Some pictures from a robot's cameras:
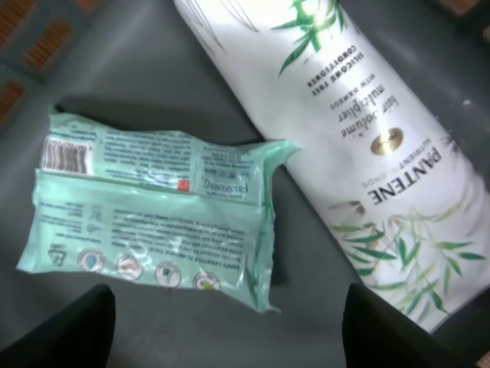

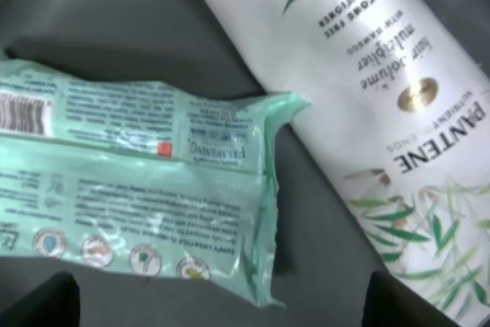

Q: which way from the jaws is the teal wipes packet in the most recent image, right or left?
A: Left.
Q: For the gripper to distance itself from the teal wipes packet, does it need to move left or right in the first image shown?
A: Right.
